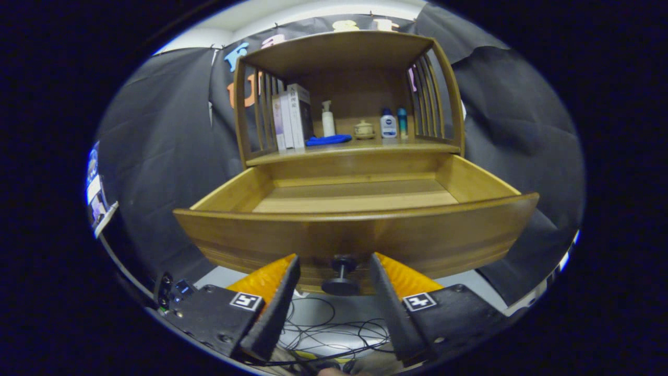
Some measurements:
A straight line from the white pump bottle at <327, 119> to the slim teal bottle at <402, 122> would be 30.0 centimeters long.
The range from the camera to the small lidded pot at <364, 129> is 58.3 centimeters.
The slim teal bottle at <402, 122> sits 59.4 centimeters from the camera.
